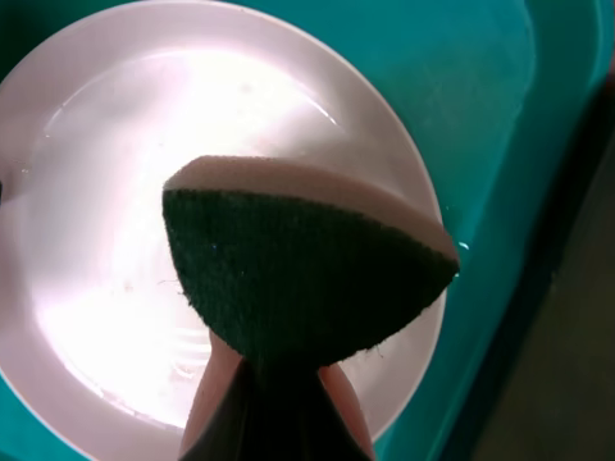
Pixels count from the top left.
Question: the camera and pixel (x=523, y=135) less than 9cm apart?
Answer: nope

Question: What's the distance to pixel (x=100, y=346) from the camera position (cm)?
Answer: It's about 18.2cm away.

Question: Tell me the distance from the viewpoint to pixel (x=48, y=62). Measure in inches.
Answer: Approximately 5.8in.

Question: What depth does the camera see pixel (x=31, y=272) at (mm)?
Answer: Depth: 177mm.

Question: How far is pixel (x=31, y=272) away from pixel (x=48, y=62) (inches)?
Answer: Approximately 3.6in.

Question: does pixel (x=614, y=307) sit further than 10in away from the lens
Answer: nope

